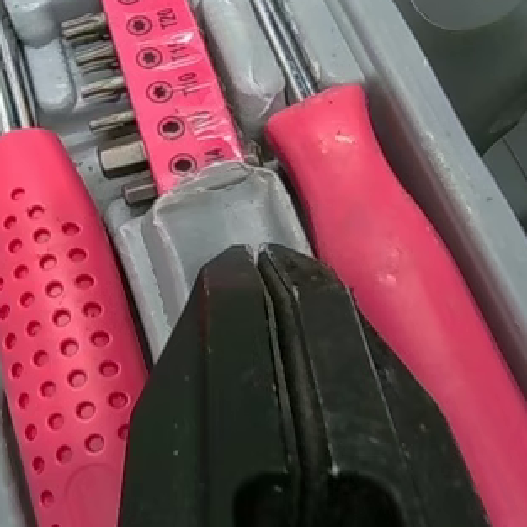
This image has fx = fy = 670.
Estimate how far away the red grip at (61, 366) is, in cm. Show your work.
Actual size ≈ 2.0 cm
Opposite edges: (4, 381), (138, 348)
Size in the image = √((138 - 4)² + (381 - 348)²) = 138 px
Depth = focal length · actual size / size in the image = 670 · 2.0 / 138 = 9.7 cm
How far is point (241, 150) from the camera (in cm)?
11.1
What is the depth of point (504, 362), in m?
0.09
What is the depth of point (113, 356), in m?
0.10
